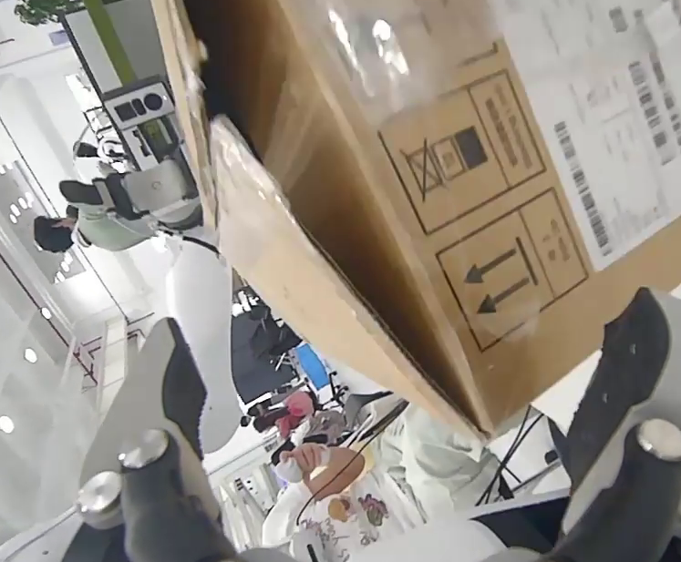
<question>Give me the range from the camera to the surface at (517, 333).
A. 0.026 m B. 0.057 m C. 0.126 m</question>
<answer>C</answer>
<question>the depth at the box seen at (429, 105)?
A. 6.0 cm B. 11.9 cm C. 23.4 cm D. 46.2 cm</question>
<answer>B</answer>
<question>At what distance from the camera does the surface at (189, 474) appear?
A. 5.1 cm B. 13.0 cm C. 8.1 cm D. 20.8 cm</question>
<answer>C</answer>
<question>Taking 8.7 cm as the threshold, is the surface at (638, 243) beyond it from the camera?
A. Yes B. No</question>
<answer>A</answer>
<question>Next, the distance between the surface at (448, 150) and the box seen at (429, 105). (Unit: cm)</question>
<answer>1.3 cm.</answer>
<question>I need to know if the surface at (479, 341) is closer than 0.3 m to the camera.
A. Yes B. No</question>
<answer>A</answer>
